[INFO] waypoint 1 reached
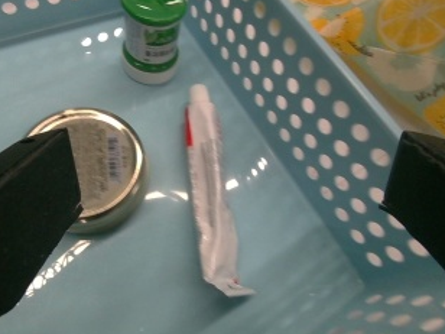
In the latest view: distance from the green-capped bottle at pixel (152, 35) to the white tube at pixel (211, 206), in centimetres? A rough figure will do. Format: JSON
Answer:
{"value_cm": 11}
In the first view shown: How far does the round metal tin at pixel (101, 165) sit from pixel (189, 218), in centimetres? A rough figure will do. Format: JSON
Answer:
{"value_cm": 6}
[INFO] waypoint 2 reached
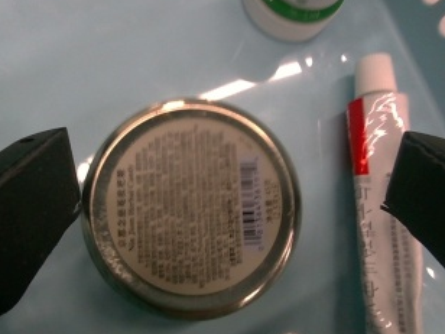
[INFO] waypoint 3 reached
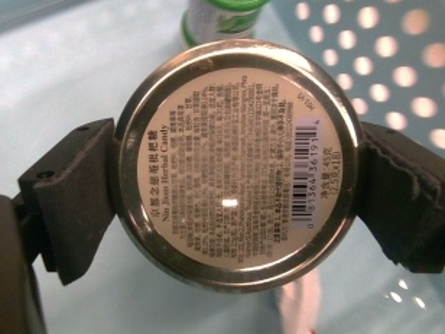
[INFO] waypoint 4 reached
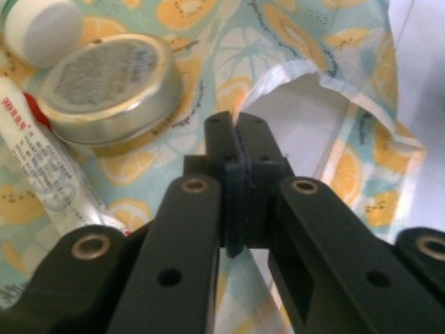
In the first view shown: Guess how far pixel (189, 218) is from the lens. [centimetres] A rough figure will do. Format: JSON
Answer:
{"value_cm": 19}
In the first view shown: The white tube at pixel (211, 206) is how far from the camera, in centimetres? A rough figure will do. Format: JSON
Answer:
{"value_cm": 17}
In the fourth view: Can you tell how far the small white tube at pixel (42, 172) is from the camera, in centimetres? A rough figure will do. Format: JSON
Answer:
{"value_cm": 14}
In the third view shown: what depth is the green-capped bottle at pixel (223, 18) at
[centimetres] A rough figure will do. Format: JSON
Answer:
{"value_cm": 13}
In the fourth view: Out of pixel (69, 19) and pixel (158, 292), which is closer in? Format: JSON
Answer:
{"value": "pixel (158, 292)"}
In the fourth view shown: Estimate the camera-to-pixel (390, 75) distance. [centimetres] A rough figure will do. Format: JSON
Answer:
{"value_cm": 22}
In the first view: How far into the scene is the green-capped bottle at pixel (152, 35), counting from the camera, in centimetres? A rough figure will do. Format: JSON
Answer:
{"value_cm": 19}
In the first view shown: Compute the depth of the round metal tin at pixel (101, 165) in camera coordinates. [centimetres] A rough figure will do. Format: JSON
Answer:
{"value_cm": 17}
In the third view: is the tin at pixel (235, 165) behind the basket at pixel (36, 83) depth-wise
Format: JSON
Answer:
{"value": false}
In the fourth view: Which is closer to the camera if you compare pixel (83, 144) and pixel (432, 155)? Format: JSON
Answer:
{"value": "pixel (83, 144)"}
